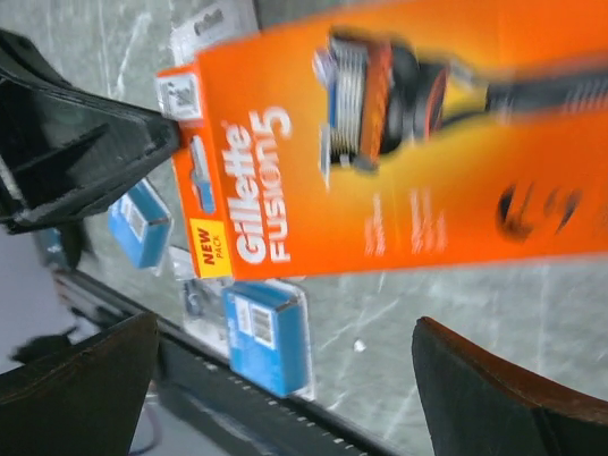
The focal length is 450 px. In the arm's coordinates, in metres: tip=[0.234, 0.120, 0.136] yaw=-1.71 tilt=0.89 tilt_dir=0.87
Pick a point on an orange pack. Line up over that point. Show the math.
Orange pack: pixel (421, 133)
Where the gripper would land: (384, 273)
Gap right in the image ≈ 0.003 m
Gap up in the image ≈ 0.055 m
Image right, in the arm's axes = (cos(yaw), sin(yaw)) = (cos(-1.71), sin(-1.71)) = (-0.139, -0.990)
Image up, in the arm's axes = (-sin(yaw), cos(yaw)) = (0.990, -0.139)
Move = gap right * image right + gap up * image up = 0.003 * (-0.139, -0.990) + 0.055 * (0.990, -0.139) = (0.054, -0.011) m
Goal = tip + move = (0.234, 0.120) + (0.054, -0.011) = (0.288, 0.109) m
Distance to move = sqrt(0.054^2 + (-0.011)^2) = 0.055 m
Already lined up (within 0.02 m)? 0.055 >= 0.02, so no
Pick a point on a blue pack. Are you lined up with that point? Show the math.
Blue pack: pixel (142, 221)
Where the gripper would land: (384, 273)
Gap right in the image ≈ -0.320 m
Gap up in the image ≈ -0.067 m (measured in the arm's xy plane; from this camera angle, the point appears above the landing spot)
Image right, in the arm's axes = (cos(yaw), sin(yaw)) = (cos(-1.71), sin(-1.71)) = (-0.139, -0.990)
Image up, in the arm's axes = (-sin(yaw), cos(yaw)) = (0.990, -0.139)
Move = gap right * image right + gap up * image up = -0.320 * (-0.139, -0.990) + (-0.067) * (0.990, -0.139) = (-0.022, 0.326) m
Goal = tip + move = (0.234, 0.120) + (-0.022, 0.326) = (0.212, 0.446) m
Distance to move = sqrt((-0.022)^2 + 0.326^2) = 0.327 m
Lined up (within 0.02 m)? 0.327 >= 0.02, so no
